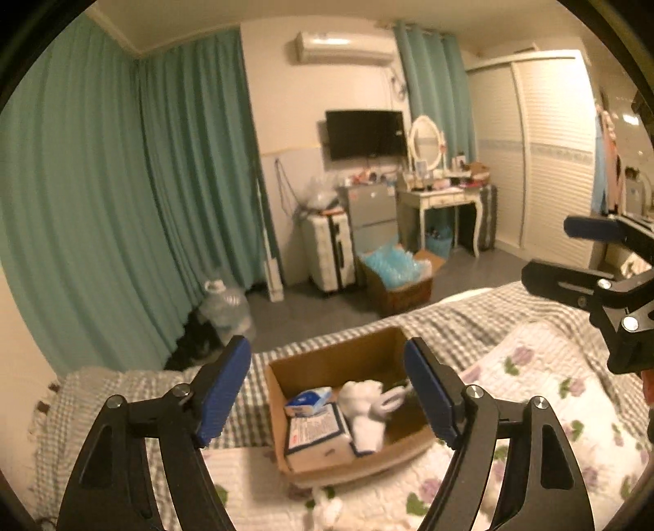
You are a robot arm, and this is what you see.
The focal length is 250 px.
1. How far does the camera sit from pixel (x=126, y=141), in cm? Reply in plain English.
Pixel (x=126, y=141) lies at roughly 108.1cm from the camera.
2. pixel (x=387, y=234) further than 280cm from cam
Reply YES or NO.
NO
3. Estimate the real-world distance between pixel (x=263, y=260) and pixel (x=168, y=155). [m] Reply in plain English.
Straight-line distance, pixel (x=263, y=260) to pixel (x=168, y=155): 1.171m.
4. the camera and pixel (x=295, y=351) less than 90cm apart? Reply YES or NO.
YES
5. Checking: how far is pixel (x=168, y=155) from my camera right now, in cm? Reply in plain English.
The distance from the camera to pixel (x=168, y=155) is 150.7cm.
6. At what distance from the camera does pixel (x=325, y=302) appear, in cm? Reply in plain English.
From the viewpoint of this photo, pixel (x=325, y=302) is 186.2cm away.
